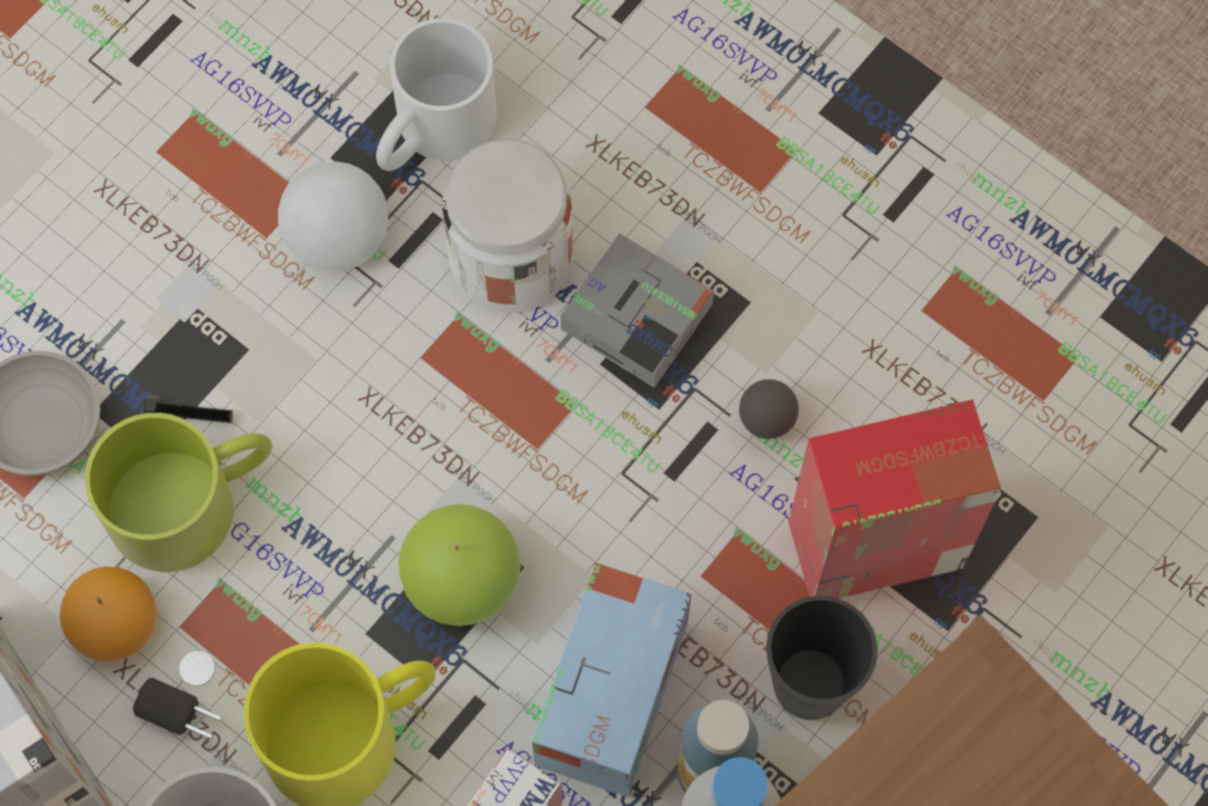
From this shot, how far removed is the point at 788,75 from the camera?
6.030 feet

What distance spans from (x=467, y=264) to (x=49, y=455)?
306 mm

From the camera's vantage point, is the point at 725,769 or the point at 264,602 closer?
the point at 725,769

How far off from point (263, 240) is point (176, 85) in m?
0.134

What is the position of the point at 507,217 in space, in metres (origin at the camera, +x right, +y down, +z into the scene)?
(-0.062, -0.119, 1.682)

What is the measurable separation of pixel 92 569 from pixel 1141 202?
4.298ft

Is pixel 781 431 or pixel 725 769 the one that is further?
pixel 781 431

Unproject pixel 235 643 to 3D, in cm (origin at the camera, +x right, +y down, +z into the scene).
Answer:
(-23.9, 15.6, 170.1)

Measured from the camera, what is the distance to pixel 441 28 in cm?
177.0

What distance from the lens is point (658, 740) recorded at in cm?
168.0

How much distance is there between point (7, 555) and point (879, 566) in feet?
1.865

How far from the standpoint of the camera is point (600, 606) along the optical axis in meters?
1.633

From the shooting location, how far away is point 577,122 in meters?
1.825

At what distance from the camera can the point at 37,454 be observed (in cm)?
173.9

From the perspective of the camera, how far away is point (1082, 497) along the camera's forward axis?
1.735 m

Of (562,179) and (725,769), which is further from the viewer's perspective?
(562,179)

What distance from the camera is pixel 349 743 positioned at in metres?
1.675
